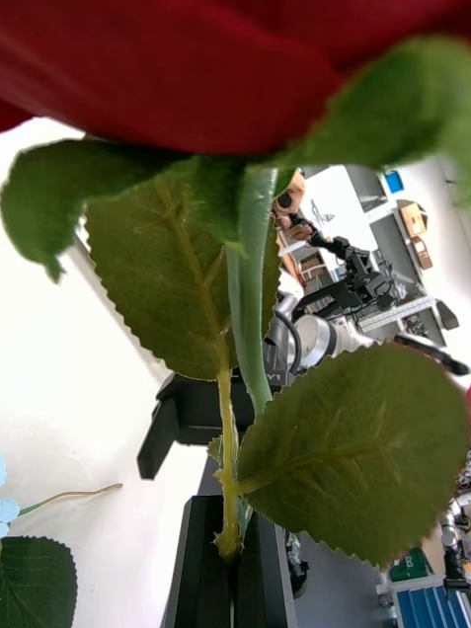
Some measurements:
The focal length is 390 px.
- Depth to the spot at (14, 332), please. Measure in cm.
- About 46.9 centimetres.
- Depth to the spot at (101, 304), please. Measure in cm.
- About 64.6 centimetres.
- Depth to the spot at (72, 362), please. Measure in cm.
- About 53.6 centimetres.
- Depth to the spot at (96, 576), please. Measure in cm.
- About 43.4 centimetres.
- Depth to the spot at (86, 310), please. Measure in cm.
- About 60.7 centimetres.
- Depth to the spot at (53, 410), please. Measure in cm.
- About 47.5 centimetres.
